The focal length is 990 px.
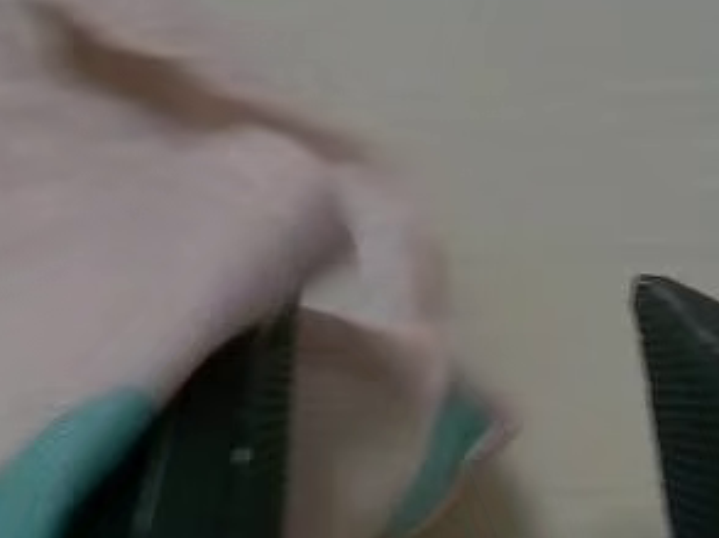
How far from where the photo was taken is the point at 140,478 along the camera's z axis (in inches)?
3.00

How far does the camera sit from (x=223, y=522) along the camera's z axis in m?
0.073

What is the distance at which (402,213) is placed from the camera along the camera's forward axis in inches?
7.00

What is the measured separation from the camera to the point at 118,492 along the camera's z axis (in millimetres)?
75

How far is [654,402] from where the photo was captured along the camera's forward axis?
4.13 inches

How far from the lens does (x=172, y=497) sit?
7.5 cm

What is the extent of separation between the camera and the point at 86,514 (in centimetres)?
7.3

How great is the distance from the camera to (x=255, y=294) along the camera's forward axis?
9.7 cm
